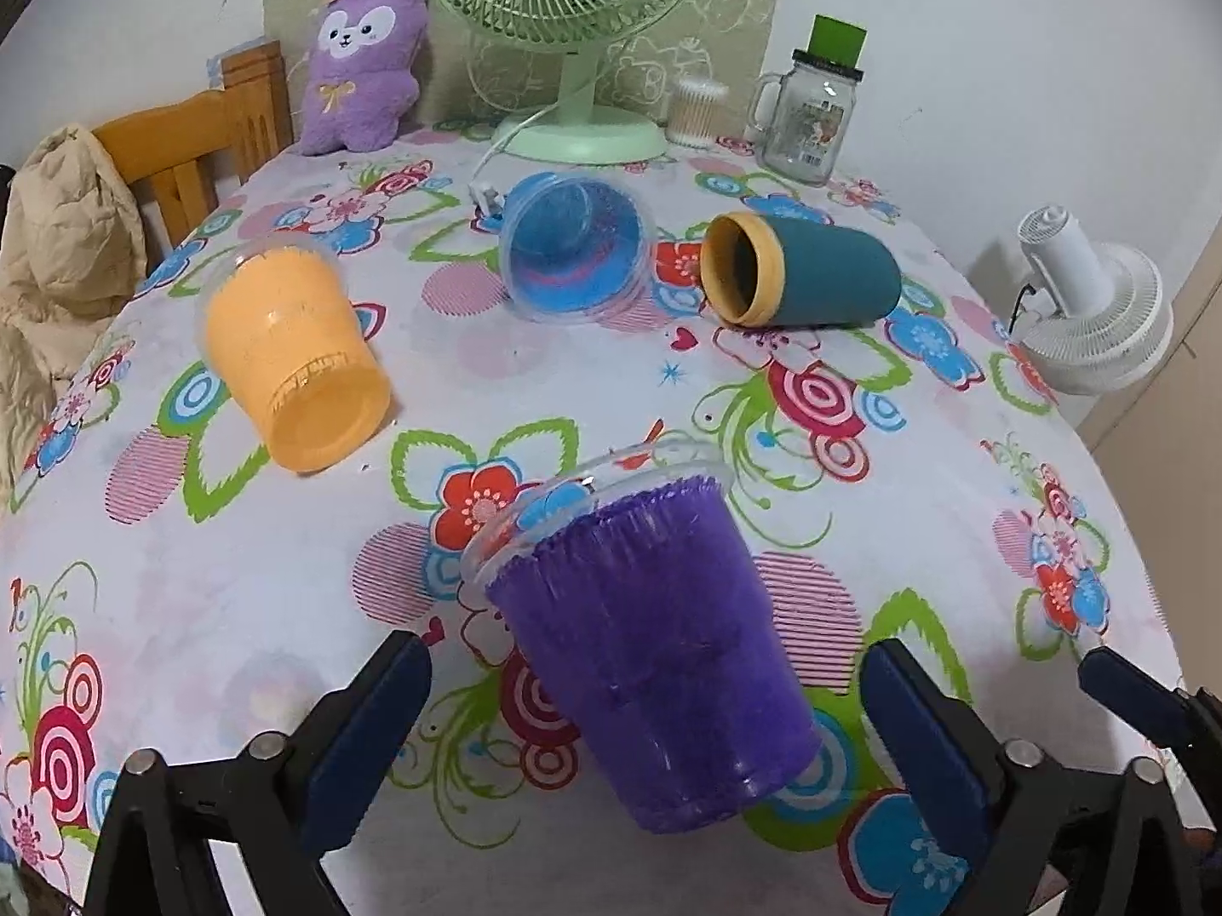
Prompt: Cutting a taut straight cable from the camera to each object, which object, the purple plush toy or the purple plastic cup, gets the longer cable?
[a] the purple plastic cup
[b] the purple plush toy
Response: b

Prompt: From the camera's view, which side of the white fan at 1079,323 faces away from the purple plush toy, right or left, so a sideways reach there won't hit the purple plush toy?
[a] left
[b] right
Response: b

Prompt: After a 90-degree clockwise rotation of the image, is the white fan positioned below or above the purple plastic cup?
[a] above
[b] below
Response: b

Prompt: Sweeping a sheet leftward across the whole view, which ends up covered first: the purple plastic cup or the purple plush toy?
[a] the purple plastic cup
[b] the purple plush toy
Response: a

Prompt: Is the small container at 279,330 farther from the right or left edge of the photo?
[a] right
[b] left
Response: a

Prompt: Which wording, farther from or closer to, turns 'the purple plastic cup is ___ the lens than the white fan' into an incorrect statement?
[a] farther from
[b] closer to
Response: a

